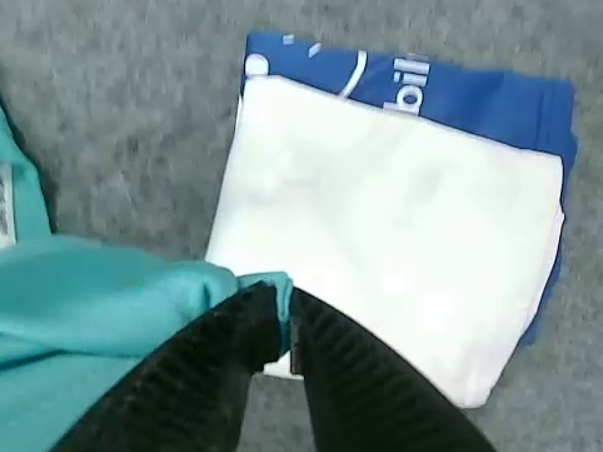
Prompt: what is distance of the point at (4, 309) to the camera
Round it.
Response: That's 19 cm.

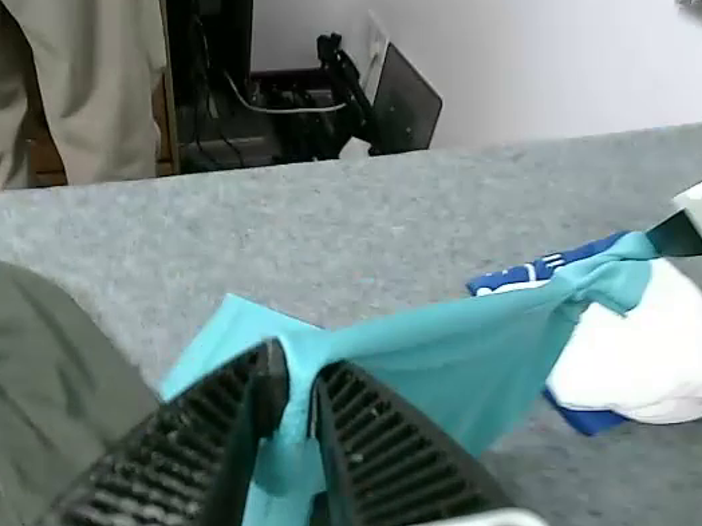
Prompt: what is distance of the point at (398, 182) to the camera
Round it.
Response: That's 68 cm.

